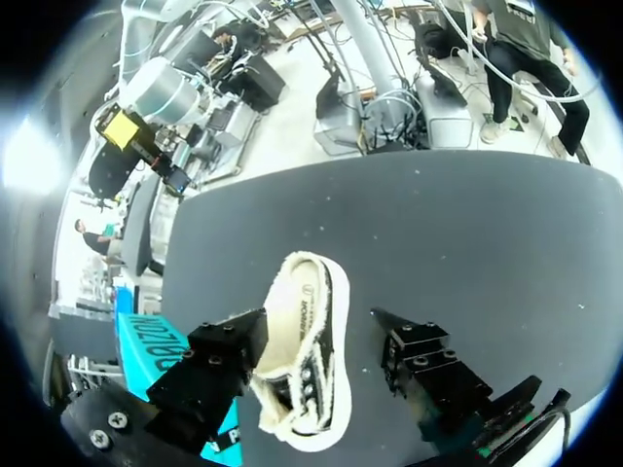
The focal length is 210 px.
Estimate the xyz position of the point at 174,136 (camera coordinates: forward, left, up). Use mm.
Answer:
(2447, 2331, 1680)

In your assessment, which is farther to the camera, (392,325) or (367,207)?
(367,207)

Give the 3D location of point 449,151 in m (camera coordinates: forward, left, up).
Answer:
(0.211, -0.172, 0.115)

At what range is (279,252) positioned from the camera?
0.298 meters

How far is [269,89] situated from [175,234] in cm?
185.1

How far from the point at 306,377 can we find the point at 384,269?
142 millimetres

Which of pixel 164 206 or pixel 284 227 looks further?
pixel 164 206

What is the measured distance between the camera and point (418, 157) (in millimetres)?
231

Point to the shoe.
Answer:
[304, 342]

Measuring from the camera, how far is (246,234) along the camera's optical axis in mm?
344

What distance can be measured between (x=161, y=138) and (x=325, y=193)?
3672 mm

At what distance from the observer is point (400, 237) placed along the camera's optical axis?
0.221m

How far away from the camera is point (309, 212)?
29.1 cm

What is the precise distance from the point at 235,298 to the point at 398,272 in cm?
26.3

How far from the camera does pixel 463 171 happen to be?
0.646ft

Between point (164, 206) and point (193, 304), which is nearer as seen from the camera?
point (193, 304)

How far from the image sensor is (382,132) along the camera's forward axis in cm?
90.1

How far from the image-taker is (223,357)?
6.6 centimetres
